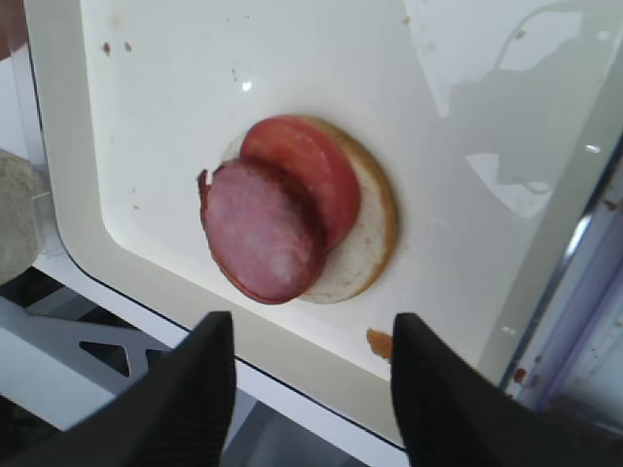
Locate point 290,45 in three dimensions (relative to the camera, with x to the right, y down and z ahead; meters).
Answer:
(-0.009, -0.068, 0.186)

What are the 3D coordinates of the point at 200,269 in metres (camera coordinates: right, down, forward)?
(-0.065, 0.029, 0.271)

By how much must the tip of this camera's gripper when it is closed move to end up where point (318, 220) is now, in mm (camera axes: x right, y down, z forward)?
(2, -32, 64)

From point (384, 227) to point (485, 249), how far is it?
0.04 metres

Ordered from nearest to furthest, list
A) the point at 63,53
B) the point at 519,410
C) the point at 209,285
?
1. the point at 519,410
2. the point at 63,53
3. the point at 209,285

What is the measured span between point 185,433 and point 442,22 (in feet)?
0.46

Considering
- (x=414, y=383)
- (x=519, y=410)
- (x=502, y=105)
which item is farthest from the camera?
(x=502, y=105)

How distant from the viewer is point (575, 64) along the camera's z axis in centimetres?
14.4

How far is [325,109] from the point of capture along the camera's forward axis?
19.0cm

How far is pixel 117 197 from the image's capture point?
0.918 feet

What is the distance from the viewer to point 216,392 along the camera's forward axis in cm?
10.1

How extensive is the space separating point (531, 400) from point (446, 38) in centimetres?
15.0

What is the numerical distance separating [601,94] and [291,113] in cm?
11.0

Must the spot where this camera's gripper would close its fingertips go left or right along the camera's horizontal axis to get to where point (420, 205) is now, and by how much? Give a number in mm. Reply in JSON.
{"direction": "right", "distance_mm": 42}

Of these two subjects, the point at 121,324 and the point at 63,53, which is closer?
the point at 63,53

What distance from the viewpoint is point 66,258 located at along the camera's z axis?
1.106ft

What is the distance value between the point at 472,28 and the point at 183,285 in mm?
204

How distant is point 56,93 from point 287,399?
21.0 cm

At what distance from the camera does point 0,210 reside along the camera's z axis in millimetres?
282

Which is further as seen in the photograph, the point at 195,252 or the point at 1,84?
the point at 1,84

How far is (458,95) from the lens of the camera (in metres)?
0.16

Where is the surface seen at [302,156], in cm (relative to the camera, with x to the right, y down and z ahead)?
(-0.4, -2.3, 17.6)

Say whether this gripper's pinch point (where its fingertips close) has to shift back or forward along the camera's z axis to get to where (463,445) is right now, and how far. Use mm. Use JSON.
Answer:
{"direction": "back", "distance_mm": 49}

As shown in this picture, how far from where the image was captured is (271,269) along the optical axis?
193mm

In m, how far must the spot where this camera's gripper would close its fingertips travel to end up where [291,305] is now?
0.13

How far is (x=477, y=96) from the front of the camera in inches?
6.33

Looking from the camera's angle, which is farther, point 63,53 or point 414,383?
point 63,53
